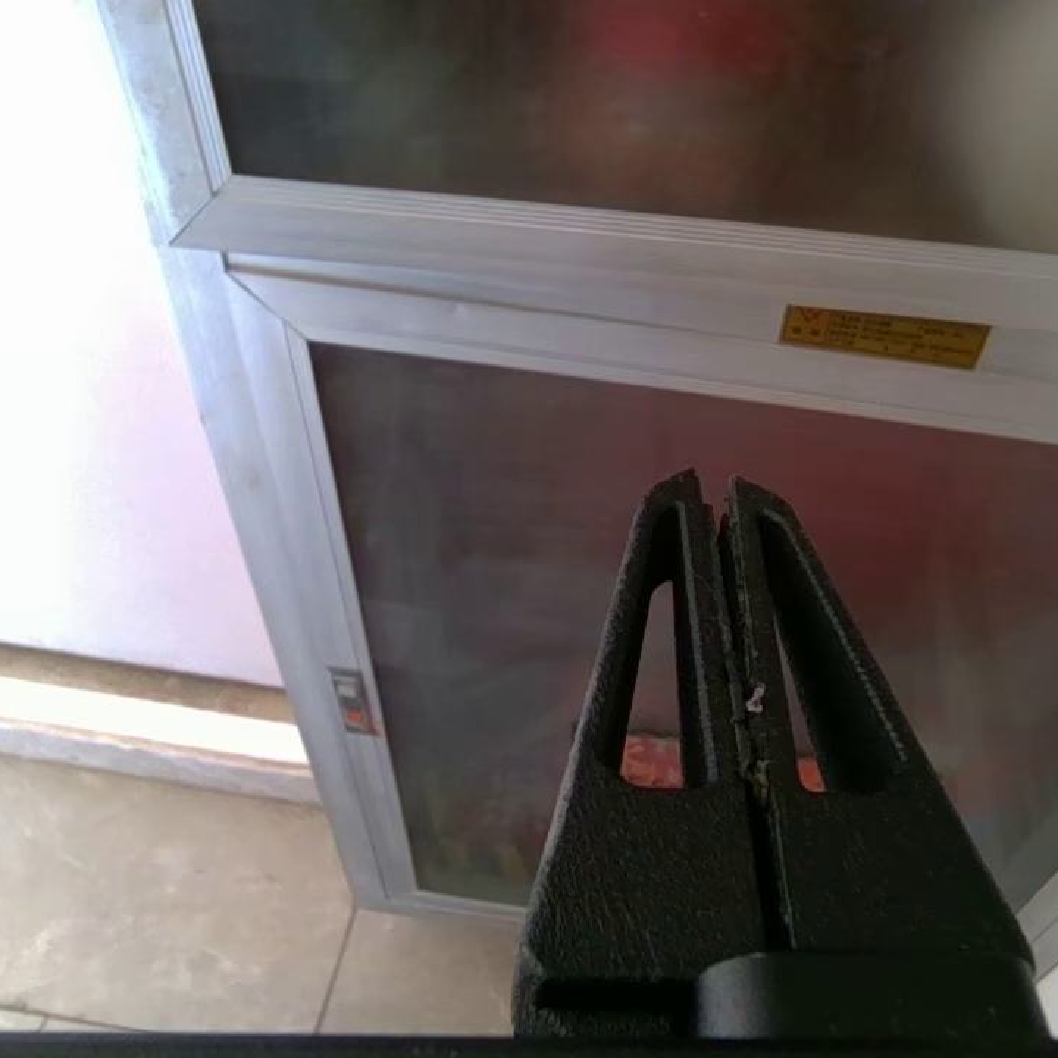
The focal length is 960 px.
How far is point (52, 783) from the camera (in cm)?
120.4
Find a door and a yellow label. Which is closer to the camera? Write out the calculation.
Door: at (1010, 116), depth ~ 35.5 cm
Yellow label: at (883, 335), depth ~ 42.3 cm
Comparison: 35.5 < 42.3
Answer: door
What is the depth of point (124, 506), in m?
0.920
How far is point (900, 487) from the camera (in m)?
0.486
